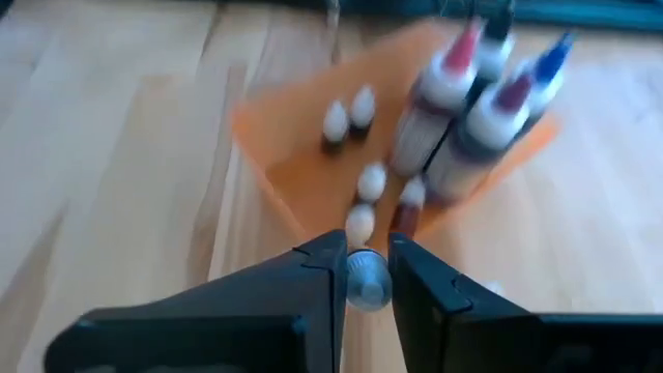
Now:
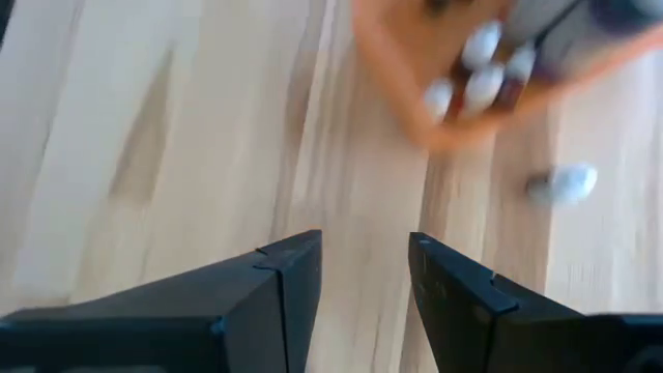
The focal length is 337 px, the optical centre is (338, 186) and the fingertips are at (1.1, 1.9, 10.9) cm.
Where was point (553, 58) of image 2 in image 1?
[436, 187]
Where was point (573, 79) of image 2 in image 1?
[457, 202]
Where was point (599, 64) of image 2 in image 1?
[474, 189]
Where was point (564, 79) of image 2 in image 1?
[450, 202]
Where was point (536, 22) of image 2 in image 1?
[415, 160]
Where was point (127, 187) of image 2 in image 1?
out of view
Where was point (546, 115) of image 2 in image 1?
[446, 235]
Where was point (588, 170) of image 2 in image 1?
[498, 281]
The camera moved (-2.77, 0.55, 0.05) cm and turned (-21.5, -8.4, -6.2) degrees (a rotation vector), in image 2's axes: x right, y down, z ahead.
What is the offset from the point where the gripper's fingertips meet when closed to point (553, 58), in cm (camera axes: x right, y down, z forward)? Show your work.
Same point in image 1: (436, 187)
Lens distortion: small
Without the rotation = (436, 187) rotated by (21.5, 8.4, 6.2) degrees = (509, 66)
Disparity in x = 509 - 553 = -44 px
Pixels from centre = 509 - 338 = 171 px
Depth = (focal length × move right - pixels from centre × move ahead) / disparity = (337 × (-2.77) - 171 × 0.05) / (-44) = (-933.49 - 8.55) / (-44) = -942.04 / (-44) = 21.4 cm
Right of the camera ≈ 13.8 cm
Down from the camera ≈ -8.3 cm
Offset = (right, down, depth) - fingertips = (13.8, -8.3, 21.4) - (1.1, 1.9, 10.9) = (12.7, -10.2, 10.5) cm
Between the fingers? no
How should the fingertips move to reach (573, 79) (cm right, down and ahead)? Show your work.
Same point in image 1: (457, 202)
Lens distortion: small
Without the rotation = (457, 202) rotated by (21.5, 8.4, 6.2) degrees = (529, 86)
Disparity in x = 529 - 573 = -44 px
Pixels from centre = 529 - 338 = 191 px
Depth = (focal length × move right - pixels from centre × move ahead) / disparity = (337 × (-2.77) - 191 × 0.05) / (-44) = (-933.49 - 9.55) / (-44) = -943.04 / (-44) = 21.4 cm
Right of the camera ≈ 15.1 cm
Down from the camera ≈ -6.9 cm
Offset = (right, down, depth) - fingertips = (15.1, -6.9, 21.4) - (1.1, 1.9, 10.9) = (14.0, -8.8, 10.5) cm
Between the fingers? no
